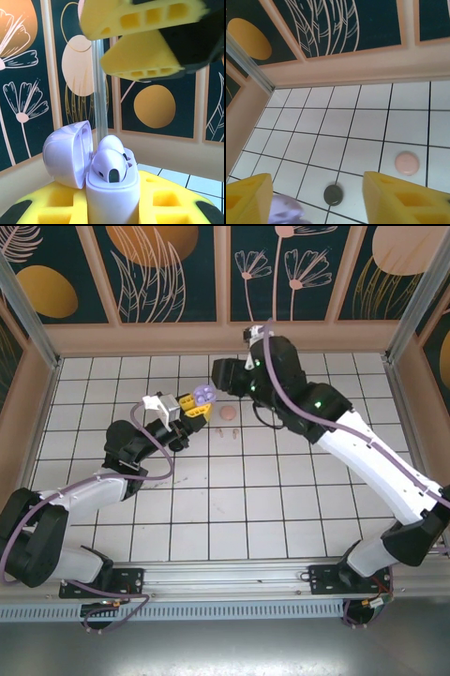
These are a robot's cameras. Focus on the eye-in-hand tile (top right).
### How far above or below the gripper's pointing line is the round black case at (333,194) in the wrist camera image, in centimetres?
down: 30.2cm

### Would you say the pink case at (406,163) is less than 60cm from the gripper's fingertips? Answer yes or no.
yes

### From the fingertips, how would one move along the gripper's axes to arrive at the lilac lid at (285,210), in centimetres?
left: 2.3cm, down: 5.2cm, forward: 2.1cm

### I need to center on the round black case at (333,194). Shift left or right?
right

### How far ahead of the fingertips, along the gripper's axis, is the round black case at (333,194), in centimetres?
24.3cm

